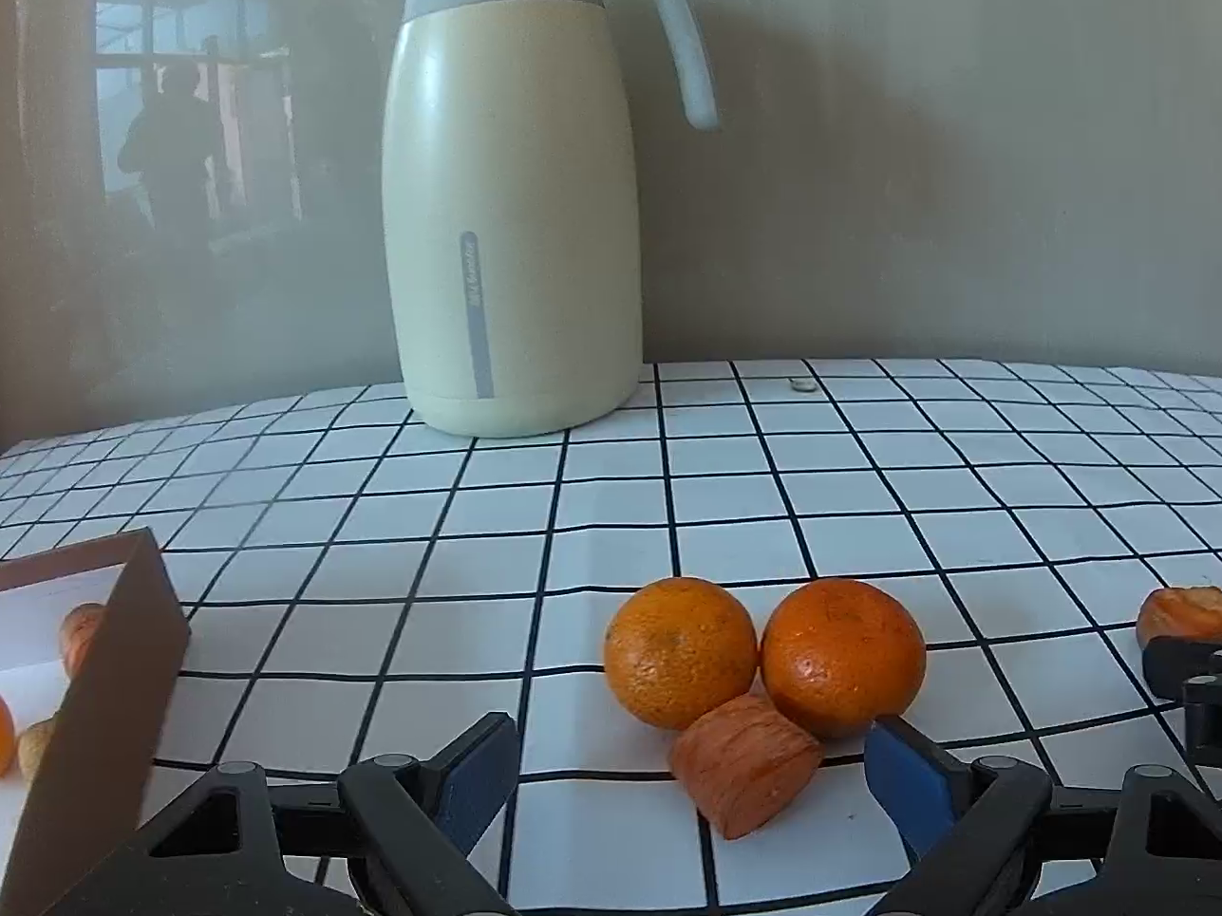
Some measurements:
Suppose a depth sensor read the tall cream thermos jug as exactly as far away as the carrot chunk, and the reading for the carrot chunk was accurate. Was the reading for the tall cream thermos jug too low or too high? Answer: Too low
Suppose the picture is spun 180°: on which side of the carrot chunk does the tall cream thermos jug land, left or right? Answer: Right
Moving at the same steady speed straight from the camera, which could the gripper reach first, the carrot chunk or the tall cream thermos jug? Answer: The carrot chunk
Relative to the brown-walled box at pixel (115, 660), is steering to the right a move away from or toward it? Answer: Away from
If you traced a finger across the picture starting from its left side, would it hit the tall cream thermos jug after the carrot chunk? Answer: No
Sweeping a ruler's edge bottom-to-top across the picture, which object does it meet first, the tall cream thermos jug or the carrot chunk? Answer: The carrot chunk
